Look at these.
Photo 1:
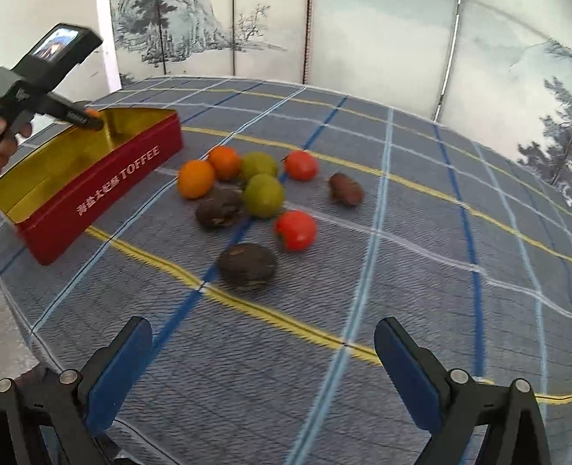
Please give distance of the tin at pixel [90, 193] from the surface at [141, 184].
approx 64mm
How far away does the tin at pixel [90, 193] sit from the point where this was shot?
I'd say 200mm.
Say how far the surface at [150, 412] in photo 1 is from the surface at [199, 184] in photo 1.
That's roughly 188mm.
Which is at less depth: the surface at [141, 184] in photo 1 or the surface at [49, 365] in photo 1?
Looks like the surface at [49, 365] in photo 1.
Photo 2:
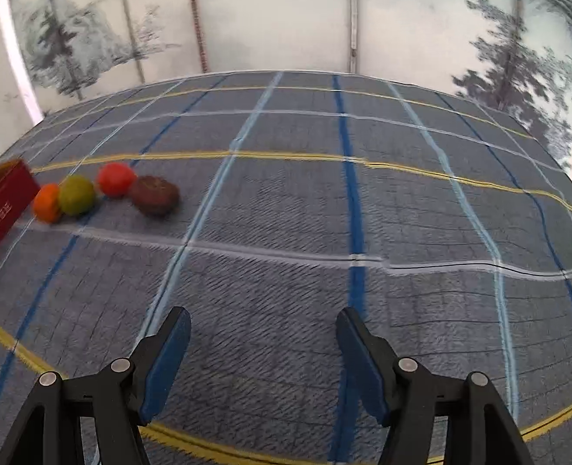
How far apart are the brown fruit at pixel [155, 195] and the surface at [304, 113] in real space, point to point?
About 209mm apart.
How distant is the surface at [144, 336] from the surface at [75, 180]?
About 152mm, straight-line.
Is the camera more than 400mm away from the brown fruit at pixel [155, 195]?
no
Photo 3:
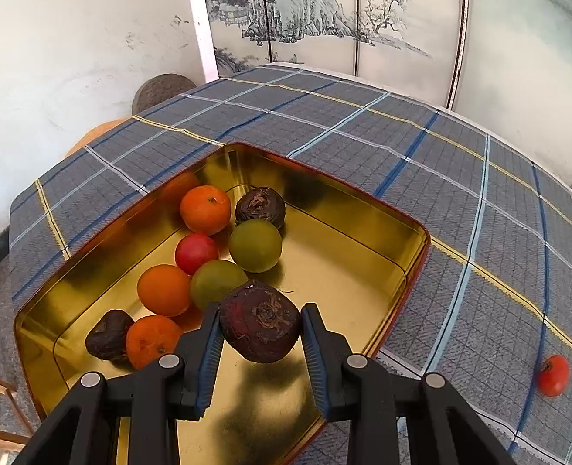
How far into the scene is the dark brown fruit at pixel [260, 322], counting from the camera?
Somewhere near 100mm.
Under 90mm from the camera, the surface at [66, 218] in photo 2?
no
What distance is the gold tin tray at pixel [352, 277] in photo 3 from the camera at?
Somewhere near 185mm.
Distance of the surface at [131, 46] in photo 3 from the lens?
Maybe 1057mm.
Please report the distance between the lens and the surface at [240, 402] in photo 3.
Close to 130mm.
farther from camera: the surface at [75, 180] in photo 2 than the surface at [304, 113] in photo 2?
no
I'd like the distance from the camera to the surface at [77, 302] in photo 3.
Close to 152mm.
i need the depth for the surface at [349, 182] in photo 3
It's roughly 255mm from the lens.
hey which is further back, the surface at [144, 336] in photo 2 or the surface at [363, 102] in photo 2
The surface at [363, 102] in photo 2.
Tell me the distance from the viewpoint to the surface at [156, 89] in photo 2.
445mm.
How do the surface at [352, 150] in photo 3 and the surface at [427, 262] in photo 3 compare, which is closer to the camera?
Should be the surface at [427, 262] in photo 3.
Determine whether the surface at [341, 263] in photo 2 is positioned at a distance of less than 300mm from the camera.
yes
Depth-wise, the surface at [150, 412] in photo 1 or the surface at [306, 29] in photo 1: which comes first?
The surface at [150, 412] in photo 1 is closer to the camera.
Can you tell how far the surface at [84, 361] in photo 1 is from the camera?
About 122mm from the camera.
